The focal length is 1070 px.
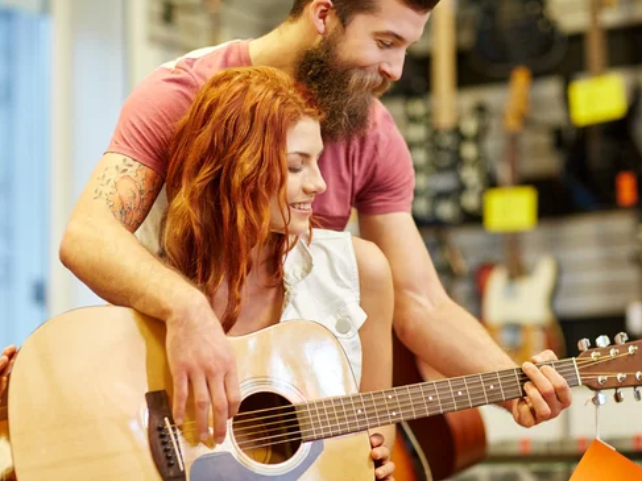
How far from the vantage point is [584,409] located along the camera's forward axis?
3119 mm

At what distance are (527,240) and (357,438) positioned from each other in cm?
385

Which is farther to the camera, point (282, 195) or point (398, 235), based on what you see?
point (398, 235)

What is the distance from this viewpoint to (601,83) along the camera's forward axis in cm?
494

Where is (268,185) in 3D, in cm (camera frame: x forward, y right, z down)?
(179, -9, -9)

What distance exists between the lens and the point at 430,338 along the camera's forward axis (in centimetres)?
217

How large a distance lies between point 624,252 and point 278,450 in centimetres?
380

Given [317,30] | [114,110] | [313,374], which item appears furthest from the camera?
[114,110]

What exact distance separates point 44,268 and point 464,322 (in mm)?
2980

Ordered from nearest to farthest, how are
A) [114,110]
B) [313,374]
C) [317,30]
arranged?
[313,374] → [317,30] → [114,110]

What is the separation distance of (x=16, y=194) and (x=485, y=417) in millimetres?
2459

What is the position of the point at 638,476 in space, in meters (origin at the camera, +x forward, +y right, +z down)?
(1.73, 0.51, 0.38)

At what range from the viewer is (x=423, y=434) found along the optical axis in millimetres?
2462

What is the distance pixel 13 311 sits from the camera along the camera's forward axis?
466 cm

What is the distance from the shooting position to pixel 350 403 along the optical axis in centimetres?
169

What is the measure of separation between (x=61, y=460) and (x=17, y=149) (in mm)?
3460

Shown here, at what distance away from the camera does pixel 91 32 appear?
4.78 m

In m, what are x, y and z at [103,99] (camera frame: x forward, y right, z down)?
(4.73, -0.96, -0.62)

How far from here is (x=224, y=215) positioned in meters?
1.80

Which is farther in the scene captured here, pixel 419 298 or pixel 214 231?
pixel 419 298

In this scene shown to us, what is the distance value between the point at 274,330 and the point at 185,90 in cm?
56

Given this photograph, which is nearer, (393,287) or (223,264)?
(223,264)

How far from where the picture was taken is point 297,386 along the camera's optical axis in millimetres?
1704
